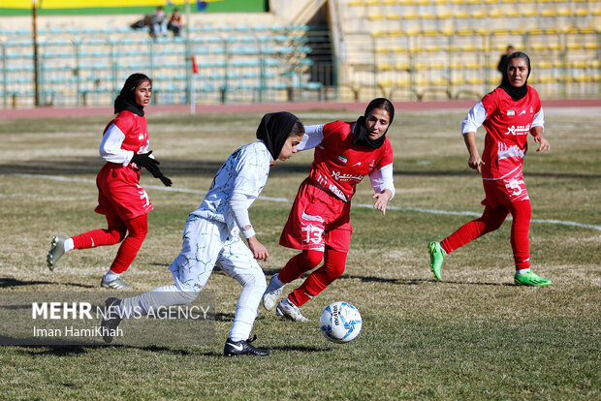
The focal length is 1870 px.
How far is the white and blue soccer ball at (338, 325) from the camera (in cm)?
1235.2
